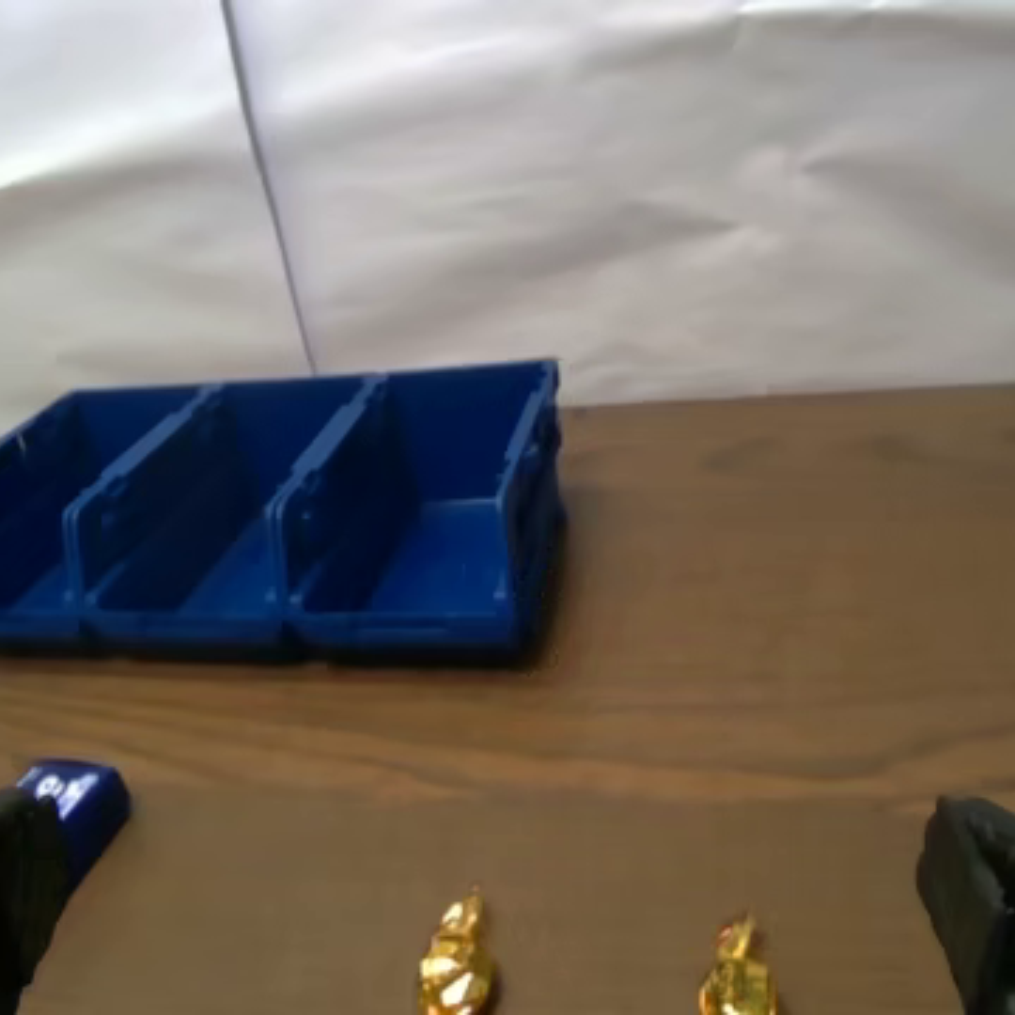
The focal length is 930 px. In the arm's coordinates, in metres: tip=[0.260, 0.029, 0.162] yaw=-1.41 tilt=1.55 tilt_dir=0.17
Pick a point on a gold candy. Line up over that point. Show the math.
Gold candy: pixel (455, 968)
Where the gripper would land: below the image
Gap right in the image ≈ -0.041 m
Gap up in the image ≈ 0.095 m
Image right, in the arm's axes = (cos(yaw), sin(yaw)) = (cos(-1.41), sin(-1.41)) = (0.160, -0.987)
Image up, in the arm's axes = (-sin(yaw), cos(yaw)) = (0.987, 0.160)
Move = gap right × image right + gap up × image up = -0.041 × (0.160, -0.987) + 0.095 × (0.987, 0.160) = (0.087, 0.056) m
Target = tip + move = (0.260, 0.029) + (0.087, 0.056) = (0.347, 0.085) m
Distance to move = √(0.087² + 0.056²) = 0.103 m
Lined up before moving (within 0.02 m)? 0.103 ≥ 0.02, so no
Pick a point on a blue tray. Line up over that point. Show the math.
Blue tray: pixel (322, 511)
Where the gripper would land: below the image
Gap right in the image ≈ -0.105 m
Gap up in the image ≈ 0.287 m
Image right, in the arm's axes = (cos(yaw), sin(yaw)) = (cos(-1.41), sin(-1.41)) = (0.160, -0.987)
Image up, in the arm's axes = (-sin(yaw), cos(yaw)) = (0.987, 0.160)
Move = gap right × image right + gap up × image up = -0.105 × (0.160, -0.987) + 0.287 × (0.987, 0.160) = (0.266, 0.150) m
Target = tip + move = (0.260, 0.029) + (0.266, 0.150) = (0.526, 0.179) m
Distance to move = √(0.266² + 0.150²) = 0.305 m
Lined up before moving (within 0.02 m)? 0.305 ≥ 0.02, so no
